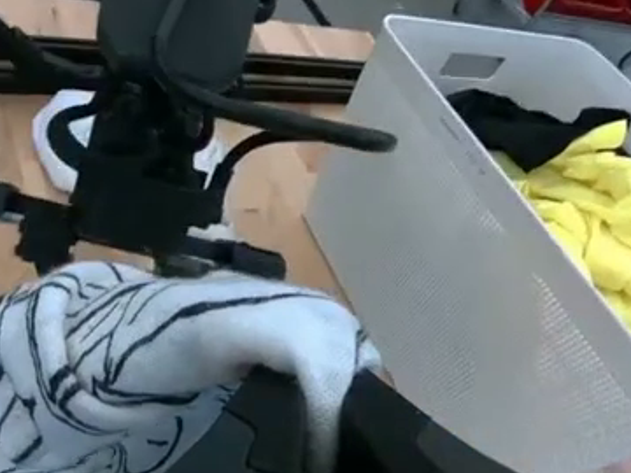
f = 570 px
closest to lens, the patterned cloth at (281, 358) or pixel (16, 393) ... the patterned cloth at (281, 358)
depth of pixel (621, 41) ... 140.5 inches
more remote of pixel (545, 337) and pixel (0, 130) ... pixel (0, 130)
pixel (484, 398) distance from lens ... 16.9 inches
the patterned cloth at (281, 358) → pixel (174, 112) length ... 8.3 inches
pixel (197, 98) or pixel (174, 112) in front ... pixel (197, 98)
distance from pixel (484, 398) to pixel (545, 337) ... 3.1 inches
